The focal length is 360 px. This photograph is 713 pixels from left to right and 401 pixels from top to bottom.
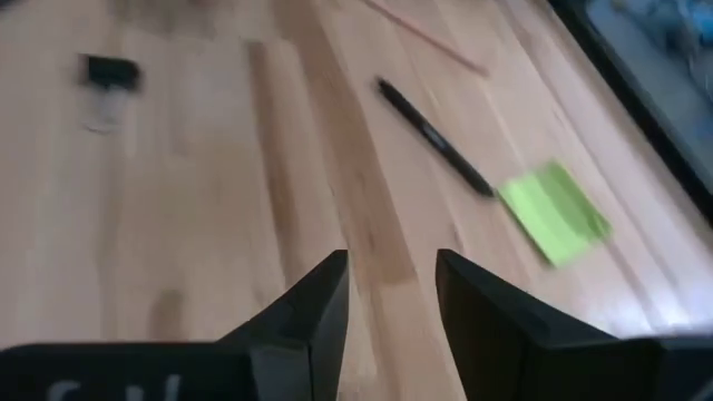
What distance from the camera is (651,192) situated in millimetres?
349

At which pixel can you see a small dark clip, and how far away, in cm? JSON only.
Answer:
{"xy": [111, 72], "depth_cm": 24.3}

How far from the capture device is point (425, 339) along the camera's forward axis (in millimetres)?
223

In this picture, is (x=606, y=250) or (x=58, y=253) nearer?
(x=58, y=253)

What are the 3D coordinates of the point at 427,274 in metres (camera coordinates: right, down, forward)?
(0.043, 0.050, 0.245)

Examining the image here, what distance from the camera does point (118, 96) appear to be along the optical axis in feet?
0.808

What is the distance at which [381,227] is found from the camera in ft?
0.827

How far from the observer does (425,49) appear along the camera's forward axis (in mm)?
359

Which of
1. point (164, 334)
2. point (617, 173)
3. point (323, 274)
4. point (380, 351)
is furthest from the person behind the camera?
point (617, 173)

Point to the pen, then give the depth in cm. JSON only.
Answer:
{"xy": [433, 140], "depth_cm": 30.1}

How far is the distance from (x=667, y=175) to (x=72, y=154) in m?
0.514

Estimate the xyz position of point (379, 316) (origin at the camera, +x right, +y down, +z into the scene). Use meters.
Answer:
(0.010, 0.072, 0.223)

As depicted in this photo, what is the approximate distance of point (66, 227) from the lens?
0.200m

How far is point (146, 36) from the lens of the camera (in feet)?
0.910

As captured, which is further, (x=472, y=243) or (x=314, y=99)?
(x=314, y=99)

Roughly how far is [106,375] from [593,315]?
30.9 cm

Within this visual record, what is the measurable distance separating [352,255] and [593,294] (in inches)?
7.46

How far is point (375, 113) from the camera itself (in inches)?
11.87

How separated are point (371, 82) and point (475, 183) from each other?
12.5cm
